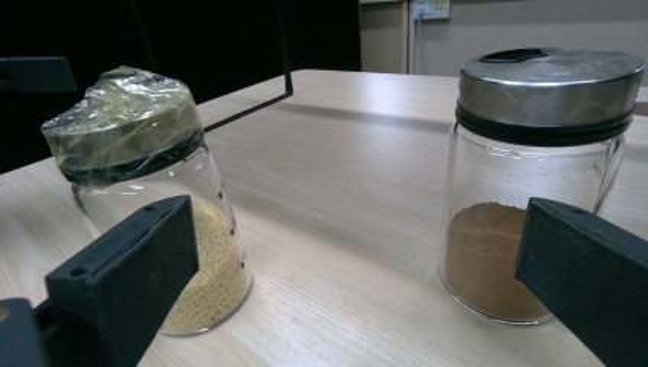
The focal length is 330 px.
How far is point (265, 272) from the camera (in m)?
0.195
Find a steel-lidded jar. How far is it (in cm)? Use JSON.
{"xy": [546, 103], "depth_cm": 10.0}
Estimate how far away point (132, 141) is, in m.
0.116
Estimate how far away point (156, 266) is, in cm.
7.2
